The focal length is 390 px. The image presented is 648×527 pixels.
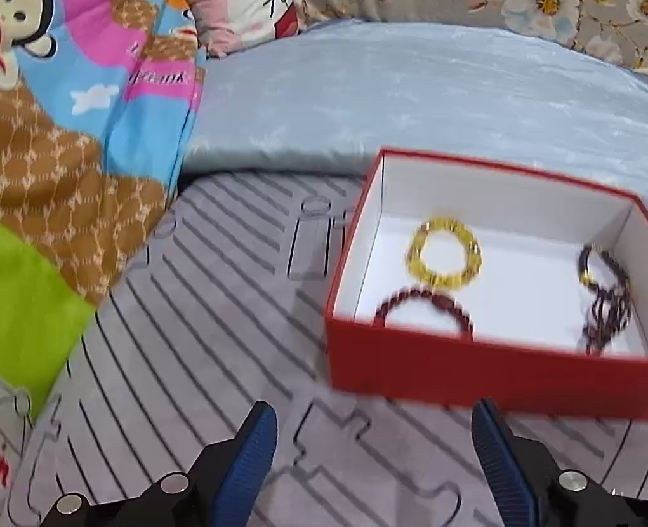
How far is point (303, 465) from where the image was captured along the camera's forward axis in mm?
180

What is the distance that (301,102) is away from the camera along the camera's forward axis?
0.469 metres

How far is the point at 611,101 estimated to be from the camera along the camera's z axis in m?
0.595

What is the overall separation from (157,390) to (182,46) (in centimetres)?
58.5

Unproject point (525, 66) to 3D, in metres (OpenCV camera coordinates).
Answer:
(0.425, -0.450, 0.703)

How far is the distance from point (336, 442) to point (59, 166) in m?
0.345

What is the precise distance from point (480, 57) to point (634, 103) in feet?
1.260

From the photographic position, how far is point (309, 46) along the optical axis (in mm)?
753

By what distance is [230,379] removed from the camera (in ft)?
0.729

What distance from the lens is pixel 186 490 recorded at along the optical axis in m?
0.069

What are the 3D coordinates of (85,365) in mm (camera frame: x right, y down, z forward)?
(-169, 65, 230)

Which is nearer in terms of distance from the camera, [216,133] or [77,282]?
[77,282]

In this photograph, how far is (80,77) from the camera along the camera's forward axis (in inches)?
14.90

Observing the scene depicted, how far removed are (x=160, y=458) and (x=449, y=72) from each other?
67.9 cm

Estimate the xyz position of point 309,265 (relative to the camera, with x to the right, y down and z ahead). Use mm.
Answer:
(-11, 2, 294)

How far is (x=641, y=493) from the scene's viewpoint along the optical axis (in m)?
0.136

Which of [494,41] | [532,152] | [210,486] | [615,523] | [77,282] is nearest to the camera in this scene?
[615,523]

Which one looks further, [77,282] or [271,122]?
[271,122]

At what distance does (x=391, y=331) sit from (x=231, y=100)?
1.465ft

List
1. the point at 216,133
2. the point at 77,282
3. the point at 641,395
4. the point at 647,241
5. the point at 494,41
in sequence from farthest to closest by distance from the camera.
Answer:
1. the point at 494,41
2. the point at 216,133
3. the point at 77,282
4. the point at 647,241
5. the point at 641,395

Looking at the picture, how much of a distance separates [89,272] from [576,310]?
1.411 ft

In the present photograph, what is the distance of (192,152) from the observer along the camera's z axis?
0.396m

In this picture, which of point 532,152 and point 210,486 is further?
point 532,152
